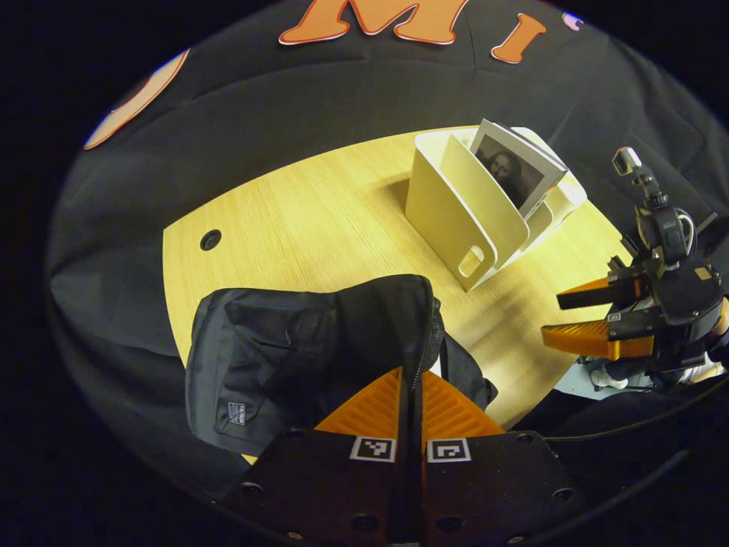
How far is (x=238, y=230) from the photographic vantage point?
1.593 ft

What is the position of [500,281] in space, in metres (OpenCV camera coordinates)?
(0.255, 0.017, 0.409)

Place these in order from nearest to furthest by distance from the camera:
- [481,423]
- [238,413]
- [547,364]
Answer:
[481,423], [238,413], [547,364]

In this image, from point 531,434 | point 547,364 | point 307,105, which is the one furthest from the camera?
point 307,105

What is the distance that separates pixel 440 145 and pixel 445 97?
361 mm

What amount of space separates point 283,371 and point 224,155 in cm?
51.4

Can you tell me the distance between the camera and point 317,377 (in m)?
0.302

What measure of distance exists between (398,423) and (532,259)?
50.4 centimetres

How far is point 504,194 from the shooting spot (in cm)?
31.0

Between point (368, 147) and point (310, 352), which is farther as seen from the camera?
point (368, 147)

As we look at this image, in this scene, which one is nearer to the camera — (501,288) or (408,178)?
(501,288)

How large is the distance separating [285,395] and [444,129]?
2.949 feet

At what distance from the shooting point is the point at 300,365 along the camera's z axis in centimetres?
30.4

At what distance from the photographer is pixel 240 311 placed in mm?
332

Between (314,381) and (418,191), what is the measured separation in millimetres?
374

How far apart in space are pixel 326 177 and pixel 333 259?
0.860 feet

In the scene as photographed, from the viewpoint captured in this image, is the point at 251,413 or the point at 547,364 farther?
the point at 547,364

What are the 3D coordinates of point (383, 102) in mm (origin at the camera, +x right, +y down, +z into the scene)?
(23, -487, 471)

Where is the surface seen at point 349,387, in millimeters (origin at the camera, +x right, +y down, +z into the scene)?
(-26, 175, 298)

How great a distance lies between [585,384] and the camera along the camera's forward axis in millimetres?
895

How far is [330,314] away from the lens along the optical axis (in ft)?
1.144

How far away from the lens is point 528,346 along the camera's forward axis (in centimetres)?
34.7

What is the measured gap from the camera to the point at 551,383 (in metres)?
0.306
